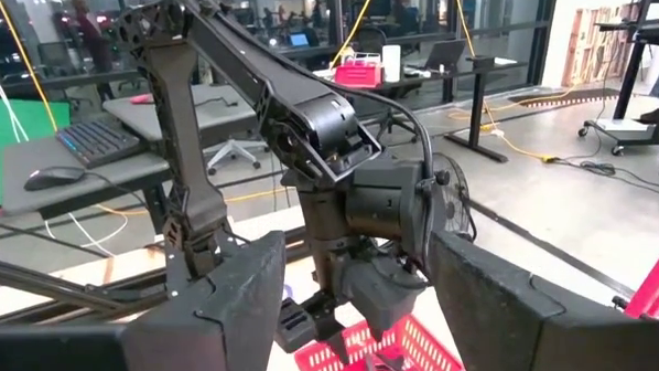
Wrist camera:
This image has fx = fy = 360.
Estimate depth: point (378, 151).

0.31 metres

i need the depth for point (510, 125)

3.84 metres

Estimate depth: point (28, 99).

3.09 metres

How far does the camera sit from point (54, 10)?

3.01 metres

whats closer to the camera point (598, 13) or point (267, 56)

Point (267, 56)

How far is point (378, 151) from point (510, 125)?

4.07 metres

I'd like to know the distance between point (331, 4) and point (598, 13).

3.41 metres

